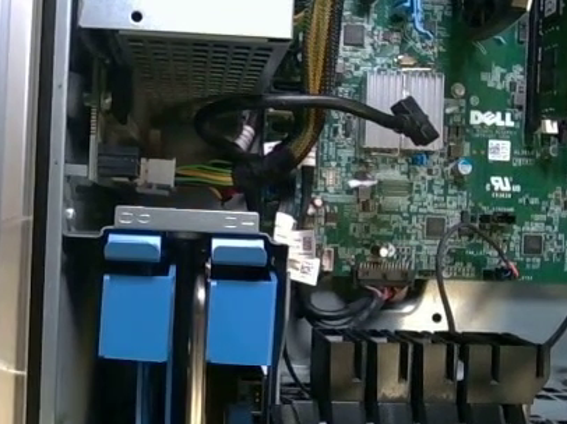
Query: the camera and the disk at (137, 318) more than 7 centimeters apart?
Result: Yep.
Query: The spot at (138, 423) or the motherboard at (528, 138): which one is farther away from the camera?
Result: motherboard at (528, 138)
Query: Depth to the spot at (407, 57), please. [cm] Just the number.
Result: 32.4
